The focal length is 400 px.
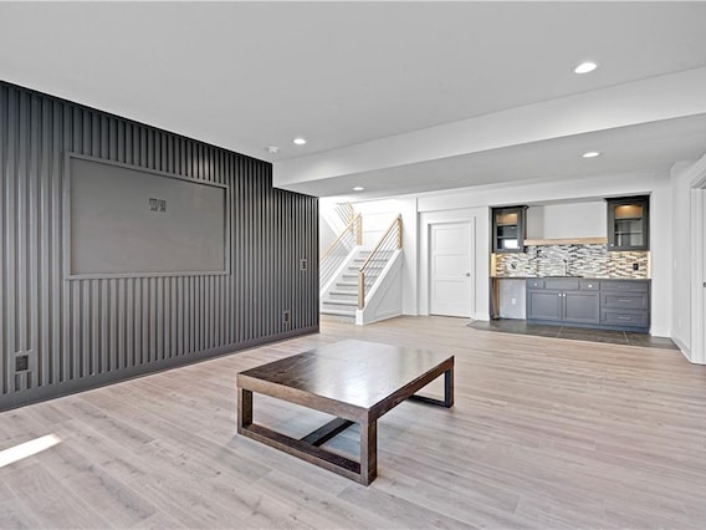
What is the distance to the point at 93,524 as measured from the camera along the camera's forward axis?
1.76m

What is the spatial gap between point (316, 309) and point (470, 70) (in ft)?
14.7

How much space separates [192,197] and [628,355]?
223 inches

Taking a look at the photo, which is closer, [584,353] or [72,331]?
[72,331]

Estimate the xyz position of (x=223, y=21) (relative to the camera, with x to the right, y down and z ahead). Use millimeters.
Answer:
(-765, -1427, 2316)

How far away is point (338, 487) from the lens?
2108 millimetres

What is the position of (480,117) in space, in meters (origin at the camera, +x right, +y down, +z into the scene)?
(1.22, -1.41, 3.88)

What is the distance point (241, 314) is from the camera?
5.27 meters

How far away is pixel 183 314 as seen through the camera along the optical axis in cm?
451

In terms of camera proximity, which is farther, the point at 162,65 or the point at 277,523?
the point at 162,65

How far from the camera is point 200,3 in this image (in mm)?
2145

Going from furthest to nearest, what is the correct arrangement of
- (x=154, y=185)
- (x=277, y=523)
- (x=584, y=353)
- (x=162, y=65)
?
(x=584, y=353), (x=154, y=185), (x=162, y=65), (x=277, y=523)

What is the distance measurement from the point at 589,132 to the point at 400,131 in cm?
173

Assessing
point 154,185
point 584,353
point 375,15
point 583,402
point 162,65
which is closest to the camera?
point 375,15

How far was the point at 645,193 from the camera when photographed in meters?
6.66

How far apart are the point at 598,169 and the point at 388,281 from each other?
4540 millimetres

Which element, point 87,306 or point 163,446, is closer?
point 163,446

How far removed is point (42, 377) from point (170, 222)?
190cm

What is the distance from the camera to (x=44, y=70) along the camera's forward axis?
2.81 meters

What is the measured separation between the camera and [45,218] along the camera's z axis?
131 inches

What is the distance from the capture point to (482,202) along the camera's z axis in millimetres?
8063

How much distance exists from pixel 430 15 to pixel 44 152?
129 inches

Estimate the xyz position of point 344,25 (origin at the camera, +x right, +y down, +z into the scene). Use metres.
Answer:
(-0.05, -1.43, 2.38)
